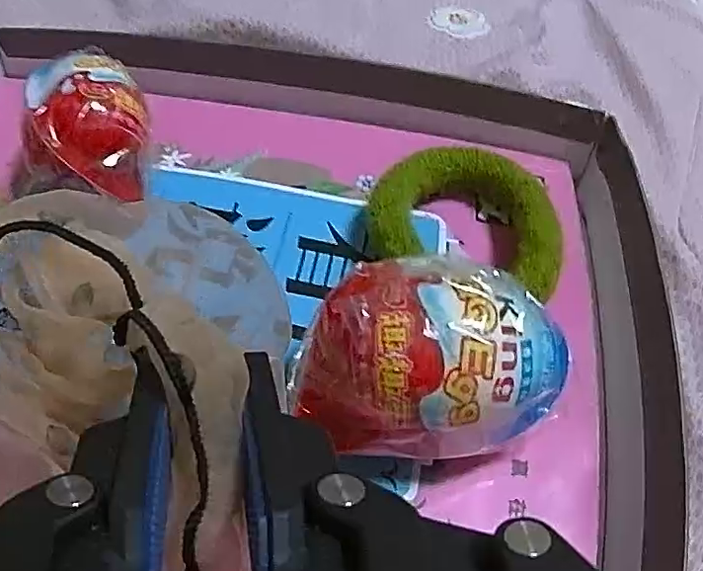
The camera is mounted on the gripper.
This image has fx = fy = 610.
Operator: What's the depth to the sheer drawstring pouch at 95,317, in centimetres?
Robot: About 11.6 centimetres.
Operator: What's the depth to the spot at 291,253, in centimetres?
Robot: About 21.7 centimetres.
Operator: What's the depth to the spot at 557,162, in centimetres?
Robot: About 26.1 centimetres.
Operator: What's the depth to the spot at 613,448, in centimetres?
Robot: About 18.0 centimetres.
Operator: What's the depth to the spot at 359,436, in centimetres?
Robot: About 15.4 centimetres.
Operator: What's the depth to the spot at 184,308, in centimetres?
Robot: About 11.7 centimetres.
